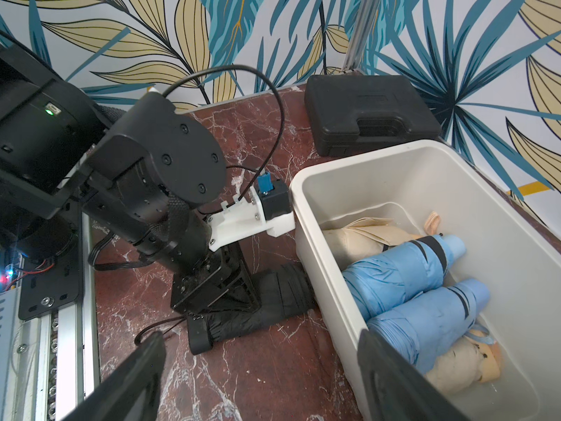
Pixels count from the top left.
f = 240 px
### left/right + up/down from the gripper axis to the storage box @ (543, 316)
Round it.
The gripper should go 27 cm right and 11 cm down.

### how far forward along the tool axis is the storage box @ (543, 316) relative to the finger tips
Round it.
Around 10 cm forward.

